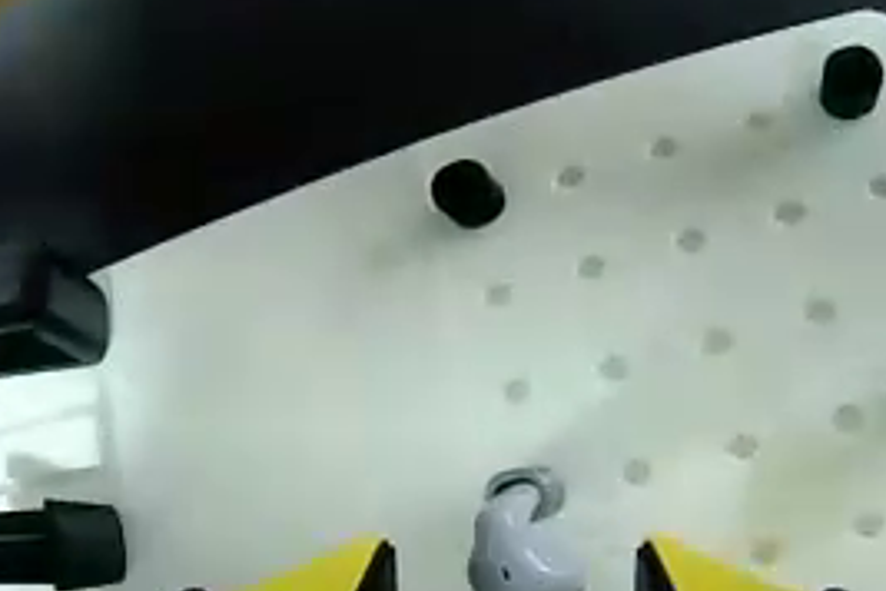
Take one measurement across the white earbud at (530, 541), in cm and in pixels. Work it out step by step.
Physical span ≈ 1.5 cm
Edges: (472, 541), (569, 541)
Apparent span = 569 − 472 = 97 px
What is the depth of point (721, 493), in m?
0.121
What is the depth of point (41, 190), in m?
0.211
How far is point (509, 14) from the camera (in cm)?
16.4
